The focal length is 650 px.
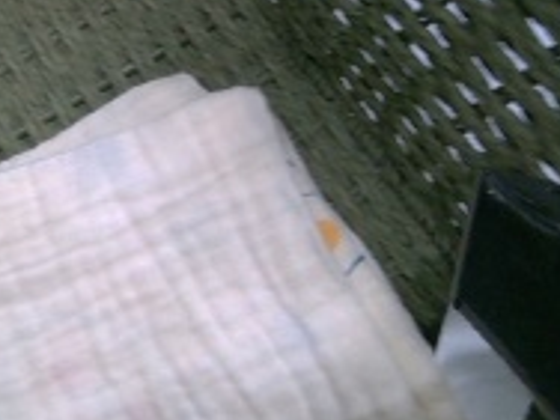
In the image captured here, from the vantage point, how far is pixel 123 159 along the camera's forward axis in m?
0.18

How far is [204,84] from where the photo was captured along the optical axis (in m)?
0.22

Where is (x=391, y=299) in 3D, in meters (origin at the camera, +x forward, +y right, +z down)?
(0.188, 0.030, 0.025)

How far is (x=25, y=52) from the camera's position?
0.20 metres

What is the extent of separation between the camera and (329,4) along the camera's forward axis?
0.20 meters

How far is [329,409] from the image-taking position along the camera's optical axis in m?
0.18

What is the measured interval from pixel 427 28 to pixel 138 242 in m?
0.09

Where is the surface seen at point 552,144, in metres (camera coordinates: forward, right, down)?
(0.159, 0.059, -0.015)

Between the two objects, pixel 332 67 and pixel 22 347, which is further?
pixel 332 67

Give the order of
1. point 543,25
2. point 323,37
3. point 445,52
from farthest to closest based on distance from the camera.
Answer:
point 323,37
point 445,52
point 543,25

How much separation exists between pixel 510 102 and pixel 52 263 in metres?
0.12

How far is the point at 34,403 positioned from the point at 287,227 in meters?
0.08

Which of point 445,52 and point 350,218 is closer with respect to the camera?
point 445,52

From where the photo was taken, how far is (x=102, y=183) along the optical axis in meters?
0.18

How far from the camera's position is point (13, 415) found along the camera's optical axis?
0.16 metres

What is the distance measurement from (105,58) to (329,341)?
116mm

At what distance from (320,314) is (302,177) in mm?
40

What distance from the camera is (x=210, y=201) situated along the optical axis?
0.18m

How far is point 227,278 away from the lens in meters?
0.18

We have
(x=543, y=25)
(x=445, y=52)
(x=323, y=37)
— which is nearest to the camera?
(x=543, y=25)

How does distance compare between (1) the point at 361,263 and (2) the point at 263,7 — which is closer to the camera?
(1) the point at 361,263

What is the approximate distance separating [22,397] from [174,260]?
0.180 ft

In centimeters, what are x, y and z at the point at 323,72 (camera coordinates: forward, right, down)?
(22.2, 1.3, -4.5)
